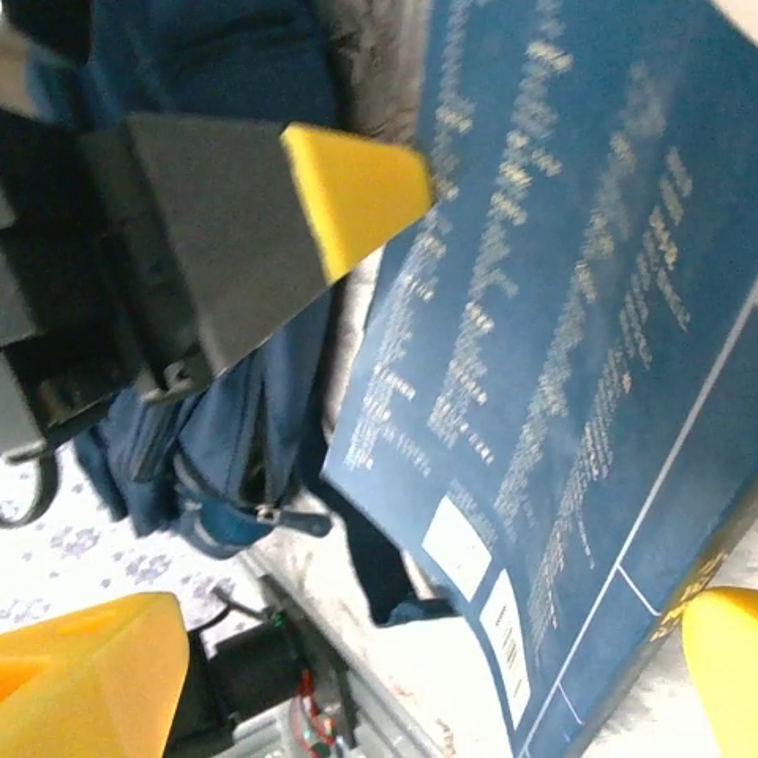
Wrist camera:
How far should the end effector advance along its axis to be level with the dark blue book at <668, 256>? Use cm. 4.2 cm
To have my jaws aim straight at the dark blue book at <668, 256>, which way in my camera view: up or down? Up
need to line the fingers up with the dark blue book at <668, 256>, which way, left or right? Right
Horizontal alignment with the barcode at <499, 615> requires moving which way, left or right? Right
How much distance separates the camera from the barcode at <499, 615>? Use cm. 18.8 cm
